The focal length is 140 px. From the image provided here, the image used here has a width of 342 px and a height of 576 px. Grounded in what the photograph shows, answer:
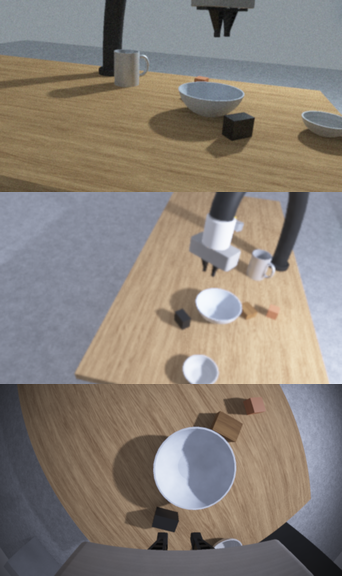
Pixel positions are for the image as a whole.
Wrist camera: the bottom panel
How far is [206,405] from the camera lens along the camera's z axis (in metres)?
0.262

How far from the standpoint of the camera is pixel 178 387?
0.827ft

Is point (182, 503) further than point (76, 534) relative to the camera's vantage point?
No

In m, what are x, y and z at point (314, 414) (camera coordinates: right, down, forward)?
(1.419, -0.647, 0.780)

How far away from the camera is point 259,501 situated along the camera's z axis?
1.037 feet

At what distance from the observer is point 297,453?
0.933ft

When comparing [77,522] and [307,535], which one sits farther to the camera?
[307,535]

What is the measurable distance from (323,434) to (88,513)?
6.512 ft

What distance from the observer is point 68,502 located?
313 millimetres

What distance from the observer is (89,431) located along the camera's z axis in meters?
0.271

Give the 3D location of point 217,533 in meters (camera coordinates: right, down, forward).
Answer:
(0.120, 0.137, 0.336)

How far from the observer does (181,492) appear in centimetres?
28.6

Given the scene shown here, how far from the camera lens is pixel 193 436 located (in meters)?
0.254

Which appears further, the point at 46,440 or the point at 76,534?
the point at 76,534

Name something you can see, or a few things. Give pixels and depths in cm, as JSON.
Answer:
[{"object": "bowl", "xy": [194, 468], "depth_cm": 29.1}, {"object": "block", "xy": [166, 519], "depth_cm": 27.9}]

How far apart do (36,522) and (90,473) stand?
62.51 inches

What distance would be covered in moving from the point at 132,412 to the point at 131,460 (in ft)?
0.334

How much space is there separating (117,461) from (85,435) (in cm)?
10.2
